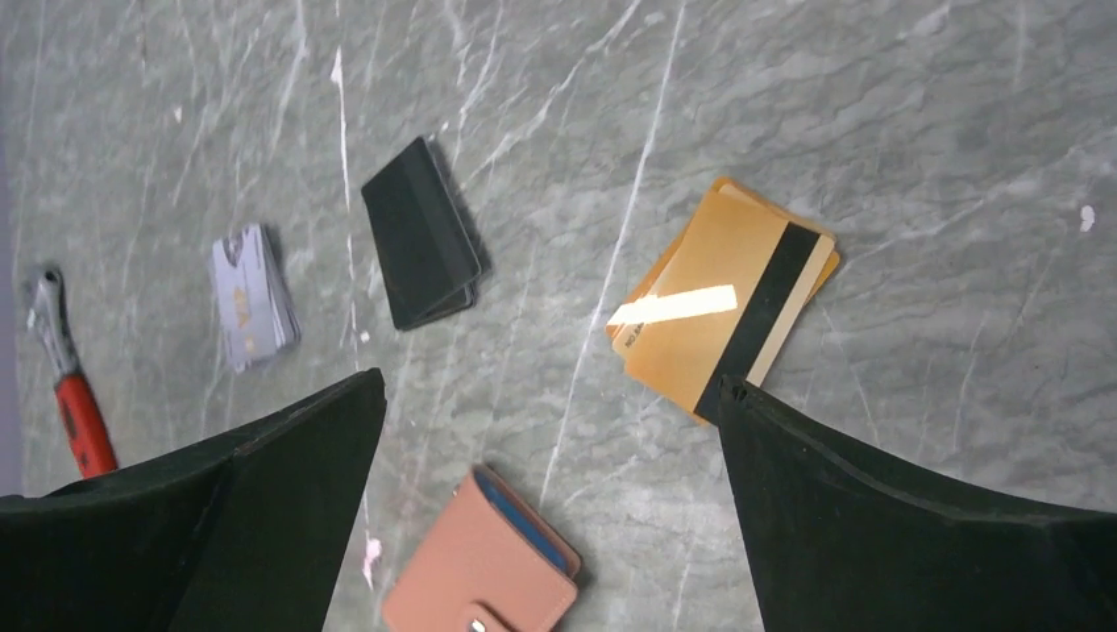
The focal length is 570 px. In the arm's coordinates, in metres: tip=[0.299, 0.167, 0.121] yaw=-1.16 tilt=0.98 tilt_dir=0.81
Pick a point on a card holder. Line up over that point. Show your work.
Card holder: pixel (489, 560)
Going straight down, the gripper lands at: (682, 358)
Gap right in the image ≈ -0.092 m
Gap up in the image ≈ -0.101 m
Image right, in the arm's axes = (cos(yaw), sin(yaw)) = (cos(-1.16), sin(-1.16)) = (0.399, -0.917)
Image up, in the arm's axes = (-sin(yaw), cos(yaw)) = (0.917, 0.399)
Move = gap right · image right + gap up · image up = -0.092 · (0.399, -0.917) + (-0.101) · (0.917, 0.399) = (-0.129, 0.044) m
Target = tip + move = (0.299, 0.167) + (-0.129, 0.044) = (0.170, 0.211) m
Distance to move = √((-0.129)² + 0.044²) = 0.136 m
Lined up already (within 0.02 m)? 0.136 ≥ 0.02, so no
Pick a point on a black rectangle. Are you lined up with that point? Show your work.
Black rectangle: pixel (423, 236)
Going straight down, the gripper lands at: (682, 358)
Gap right in the image ≈ -0.141 m
Gap up in the image ≈ 0.059 m
Image right, in the arm's axes = (cos(yaw), sin(yaw)) = (cos(-1.16), sin(-1.16)) = (0.399, -0.917)
Image up, in the arm's axes = (-sin(yaw), cos(yaw)) = (0.917, 0.399)
Move = gap right · image right + gap up · image up = -0.141 · (0.399, -0.917) + 0.059 · (0.917, 0.399) = (-0.002, 0.153) m
Target = tip + move = (0.299, 0.167) + (-0.002, 0.153) = (0.297, 0.320) m
Distance to move = √((-0.002)² + 0.153²) = 0.153 m
Lined up (within 0.02 m)? 0.153 ≥ 0.02, so no
